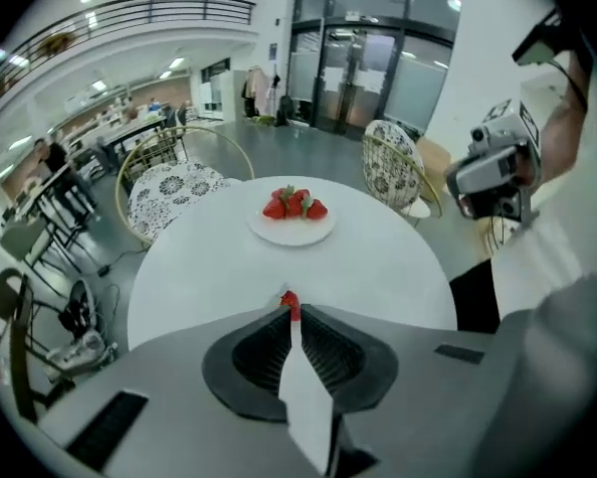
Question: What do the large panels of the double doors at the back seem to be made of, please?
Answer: Glass, it seems

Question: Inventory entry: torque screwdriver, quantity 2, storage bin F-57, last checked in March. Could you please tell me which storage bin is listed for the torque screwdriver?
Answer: Bin F-57

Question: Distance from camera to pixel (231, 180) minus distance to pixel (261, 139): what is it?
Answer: Just about -2.00 m.

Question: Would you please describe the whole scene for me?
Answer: A wide-angle view shows a white round table in a large indoor space, with a plate of red strawberries on it and patterned chairs around it. Part of a gripper is visible at the bottom, and someone's arm with a handheld device is on the right. Desks and people can be seen in the background on the left, below a railed balcony.

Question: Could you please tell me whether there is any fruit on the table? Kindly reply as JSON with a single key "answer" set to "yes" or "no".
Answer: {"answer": "yes"}

